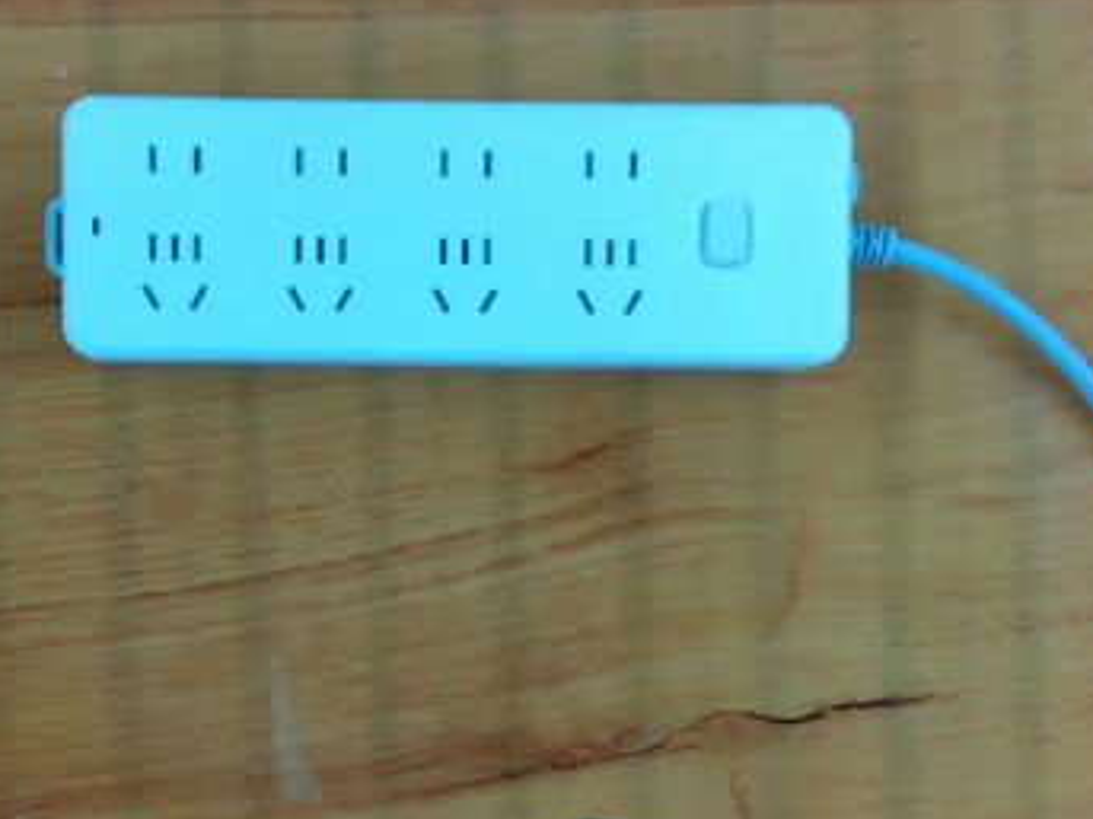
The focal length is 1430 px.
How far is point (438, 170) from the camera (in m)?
0.409
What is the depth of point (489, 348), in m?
0.410
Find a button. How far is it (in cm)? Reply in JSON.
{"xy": [724, 218], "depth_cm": 41.0}
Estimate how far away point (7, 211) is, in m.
0.434
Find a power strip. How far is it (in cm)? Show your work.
Position in the image: (278, 231)
Endpoints: (450, 366), (453, 104)
Span in pixels = sqrt((453 - 450)**2 + (366 - 104)**2) = 262 px
Actual span ~ 7.4 cm
Distance = focal length * actual span / span in pixels = 1430 * 7.4 / 262 = 40.4 cm
